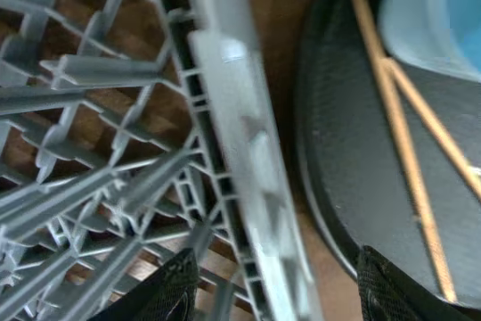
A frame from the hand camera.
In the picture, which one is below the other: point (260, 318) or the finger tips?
Point (260, 318) appears below the finger tips in the picture.

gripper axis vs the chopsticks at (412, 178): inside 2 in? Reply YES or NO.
NO

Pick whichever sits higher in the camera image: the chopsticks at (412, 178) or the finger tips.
The chopsticks at (412, 178) is higher in the camera image.

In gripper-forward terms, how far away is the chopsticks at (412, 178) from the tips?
Close to 10.7 cm.

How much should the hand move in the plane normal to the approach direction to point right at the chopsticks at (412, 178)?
It's 9.4 cm right and 2.8 cm down in the gripper's frame.

